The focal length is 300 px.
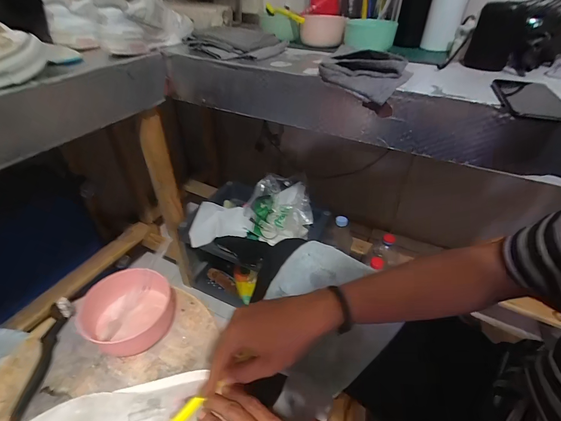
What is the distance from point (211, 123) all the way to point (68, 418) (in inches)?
43.95

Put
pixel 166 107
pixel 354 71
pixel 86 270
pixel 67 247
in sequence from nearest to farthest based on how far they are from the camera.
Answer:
pixel 354 71, pixel 86 270, pixel 67 247, pixel 166 107

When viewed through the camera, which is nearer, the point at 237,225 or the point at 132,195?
the point at 237,225

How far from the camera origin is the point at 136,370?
381 mm

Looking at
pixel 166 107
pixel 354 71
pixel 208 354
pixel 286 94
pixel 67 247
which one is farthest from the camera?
pixel 166 107

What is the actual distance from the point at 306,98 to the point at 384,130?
15.4cm

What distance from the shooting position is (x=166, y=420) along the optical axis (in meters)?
0.332

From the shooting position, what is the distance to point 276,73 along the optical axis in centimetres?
55.0

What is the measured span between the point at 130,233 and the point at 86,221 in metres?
0.212

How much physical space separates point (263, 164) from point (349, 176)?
47.7 centimetres

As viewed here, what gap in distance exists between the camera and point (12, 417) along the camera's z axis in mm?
338

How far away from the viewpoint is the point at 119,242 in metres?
1.002

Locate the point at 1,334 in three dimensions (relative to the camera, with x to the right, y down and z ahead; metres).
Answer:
(-0.551, 0.245, 0.587)

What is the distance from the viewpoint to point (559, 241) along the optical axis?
0.948 ft

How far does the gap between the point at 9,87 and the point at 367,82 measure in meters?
0.554

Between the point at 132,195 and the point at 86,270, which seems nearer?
the point at 86,270

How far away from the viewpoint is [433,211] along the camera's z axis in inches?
42.59

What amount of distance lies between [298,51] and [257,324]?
1.908ft

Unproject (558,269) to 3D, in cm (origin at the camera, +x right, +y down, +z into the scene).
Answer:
(27.0, 5.7, 28.7)

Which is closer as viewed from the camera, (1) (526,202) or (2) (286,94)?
(2) (286,94)

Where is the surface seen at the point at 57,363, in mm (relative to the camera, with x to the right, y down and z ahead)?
(-290, 200, 386)

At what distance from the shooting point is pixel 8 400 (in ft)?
1.152

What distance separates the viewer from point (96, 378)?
0.373m
